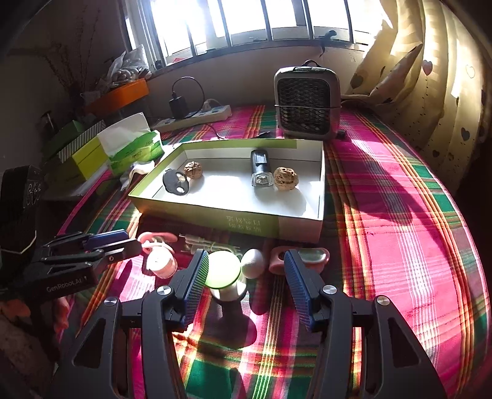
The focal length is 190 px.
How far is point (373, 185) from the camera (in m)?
0.208
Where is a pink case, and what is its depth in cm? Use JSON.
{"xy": [278, 258], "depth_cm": 14.6}
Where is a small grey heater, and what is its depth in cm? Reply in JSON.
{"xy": [307, 101], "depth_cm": 26.4}
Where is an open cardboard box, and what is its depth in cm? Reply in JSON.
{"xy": [215, 216], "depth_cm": 18.6}
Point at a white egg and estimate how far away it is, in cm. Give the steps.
Pixel: (253, 263)
Endpoints: (240, 263), (265, 263)
Apparent size = 265 - 240 = 25 px
Real size ≈ 2.0 cm
Distance = focal length * real size / apparent size = 190 * 2.0 / 25 = 15.2 cm
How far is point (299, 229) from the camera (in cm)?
15.8
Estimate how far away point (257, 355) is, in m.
0.108
